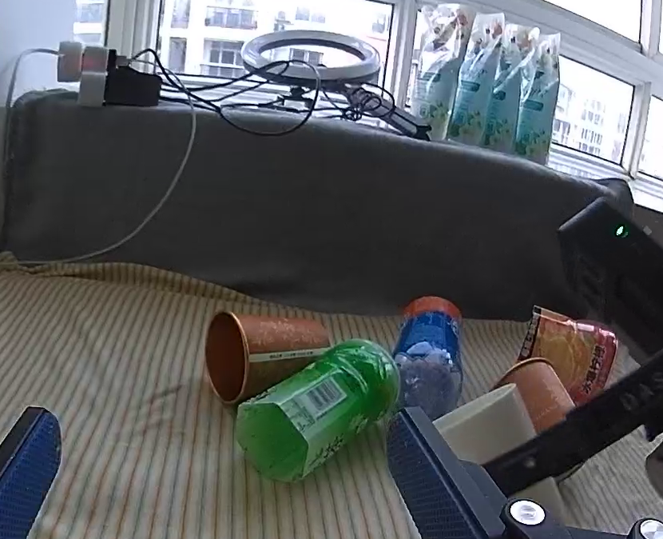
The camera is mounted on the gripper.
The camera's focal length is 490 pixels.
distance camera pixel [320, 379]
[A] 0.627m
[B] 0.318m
[B] 0.318m
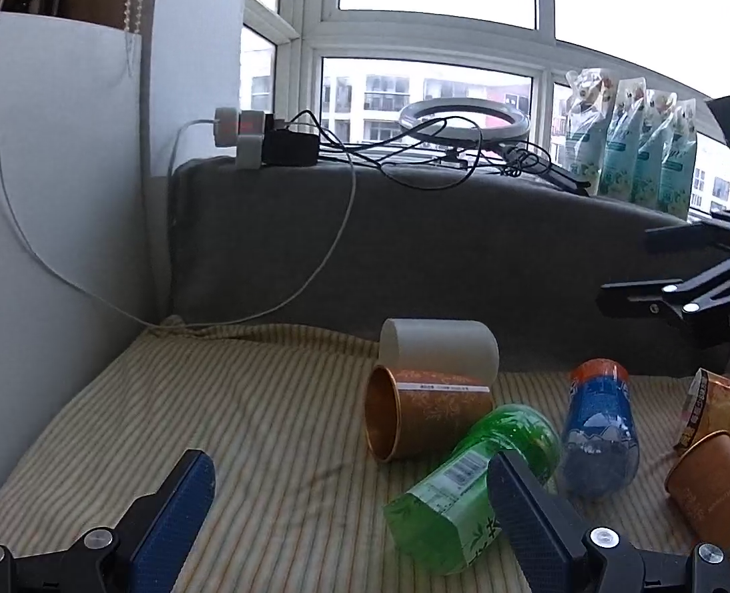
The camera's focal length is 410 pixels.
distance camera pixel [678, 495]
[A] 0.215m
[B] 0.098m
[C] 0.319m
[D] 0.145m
[A] 0.215m
